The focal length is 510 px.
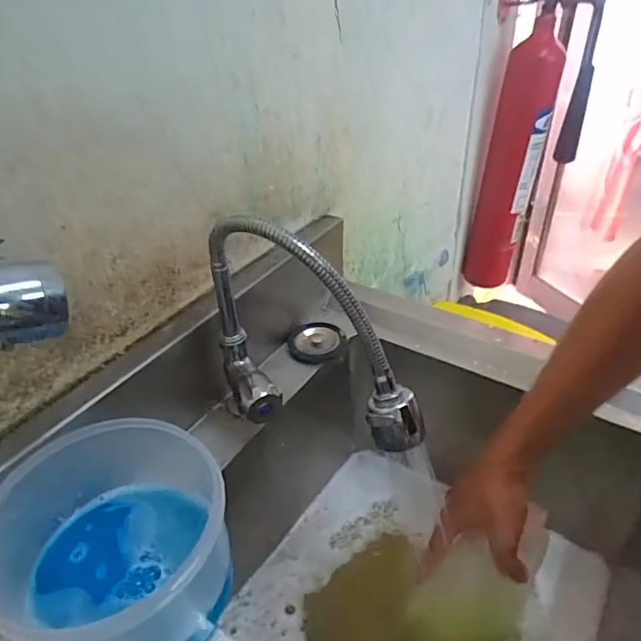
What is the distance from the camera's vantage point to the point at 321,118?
0.722 meters

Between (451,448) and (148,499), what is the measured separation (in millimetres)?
488

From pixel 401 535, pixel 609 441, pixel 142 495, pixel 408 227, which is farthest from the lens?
pixel 408 227

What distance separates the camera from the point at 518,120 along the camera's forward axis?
3.825 feet

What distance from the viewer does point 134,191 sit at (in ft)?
1.530

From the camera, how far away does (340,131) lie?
775mm

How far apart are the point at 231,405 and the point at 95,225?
0.860 feet

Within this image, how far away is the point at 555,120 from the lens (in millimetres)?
1146

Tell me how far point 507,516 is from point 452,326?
281 millimetres

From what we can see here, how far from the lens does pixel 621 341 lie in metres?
0.416

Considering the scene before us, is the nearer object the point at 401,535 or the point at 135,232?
the point at 135,232

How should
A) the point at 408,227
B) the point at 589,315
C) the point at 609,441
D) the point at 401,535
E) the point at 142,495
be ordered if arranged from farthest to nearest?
the point at 408,227
the point at 401,535
the point at 609,441
the point at 142,495
the point at 589,315

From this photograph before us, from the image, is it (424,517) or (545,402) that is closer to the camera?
(545,402)

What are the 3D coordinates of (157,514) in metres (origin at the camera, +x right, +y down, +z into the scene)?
(-0.151, 0.179, 0.462)

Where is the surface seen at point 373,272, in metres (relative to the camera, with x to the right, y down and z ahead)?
(0.099, -0.088, 0.954)

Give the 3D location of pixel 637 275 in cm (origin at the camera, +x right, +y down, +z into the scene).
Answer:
(24.9, -3.5, 40.4)

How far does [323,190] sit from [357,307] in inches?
13.67

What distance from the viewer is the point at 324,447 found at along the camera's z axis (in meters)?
0.794

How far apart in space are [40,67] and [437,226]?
3.022 feet

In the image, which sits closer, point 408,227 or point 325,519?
point 325,519

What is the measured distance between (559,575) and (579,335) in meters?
0.409

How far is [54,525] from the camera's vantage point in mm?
442

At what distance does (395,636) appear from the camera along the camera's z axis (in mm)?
529
